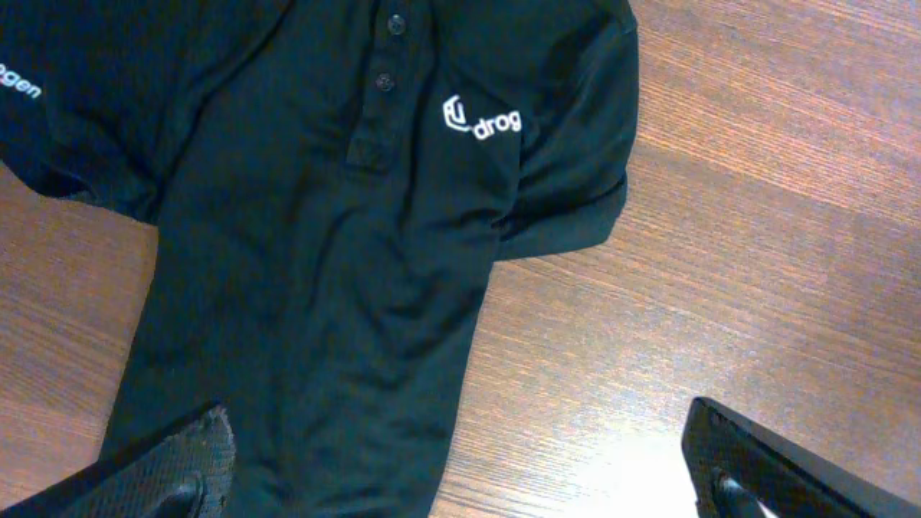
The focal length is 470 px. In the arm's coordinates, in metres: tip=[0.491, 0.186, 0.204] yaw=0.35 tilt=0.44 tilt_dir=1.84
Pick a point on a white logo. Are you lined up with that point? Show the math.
White logo: pixel (507, 123)
Spot straight below the gripper: (446, 305)
Offset right in the picture ≈ 0.034 m
Offset up in the picture ≈ 0.112 m
Picture right, in the arm's axes = (cos(yaw), sin(yaw)) = (cos(0.35), sin(0.35)) = (0.939, 0.343)
Picture up, in the arm's axes = (-sin(yaw), cos(yaw)) = (-0.343, 0.939)
Move = offset right × picture right + offset up × picture up = 0.034 × (0.939, 0.343) + 0.112 × (-0.343, 0.939) = (-0.006, 0.117) m
New position = tip + move = (0.491, 0.186) + (-0.006, 0.117) = (0.485, 0.303) m
Distance to move = √((-0.006)² + 0.117²) = 0.117 m
Lined up (within 0.02 m)? 0.117 ≥ 0.02, so no
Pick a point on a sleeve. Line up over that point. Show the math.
Sleeve: pixel (557, 222)
Spot straight below the gripper: (446, 305)
Offset right in the picture ≈ 0.068 m
Offset up in the picture ≈ 0.053 m
Picture right, in the arm's axes = (cos(yaw), sin(yaw)) = (cos(0.35), sin(0.35)) = (0.939, 0.343)
Picture up, in the arm's axes = (-sin(yaw), cos(yaw)) = (-0.343, 0.939)
Move = offset right × picture right + offset up × picture up = 0.068 × (0.939, 0.343) + 0.053 × (-0.343, 0.939) = (0.046, 0.073) m
New position = tip + move = (0.491, 0.186) + (0.046, 0.073) = (0.537, 0.259) m
Distance to move = √(0.046² + 0.073²) = 0.086 m
Lined up to begin with (within 0.02 m)? 0.086 ≥ 0.02, so no
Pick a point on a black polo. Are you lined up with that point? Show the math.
Black polo: pixel (360, 146)
Spot straight below the gripper: (446, 305)
Offset right in the picture ≈ -0.053 m
Offset up in the picture ≈ 0.097 m
Picture right, in the arm's axes = (cos(yaw), sin(yaw)) = (cos(0.35), sin(0.35)) = (0.939, 0.343)
Picture up, in the arm's axes = (-sin(yaw), cos(yaw)) = (-0.343, 0.939)
Move = offset right × picture right + offset up × picture up = -0.053 × (0.939, 0.343) + 0.097 × (-0.343, 0.939) = (-0.083, 0.073) m
New position = tip + move = (0.491, 0.186) + (-0.083, 0.073) = (0.408, 0.259) m
Distance to move = √((-0.083)² + 0.073²) = 0.111 m
Lined up (within 0.02 m)? 0.111 ≥ 0.02, so no
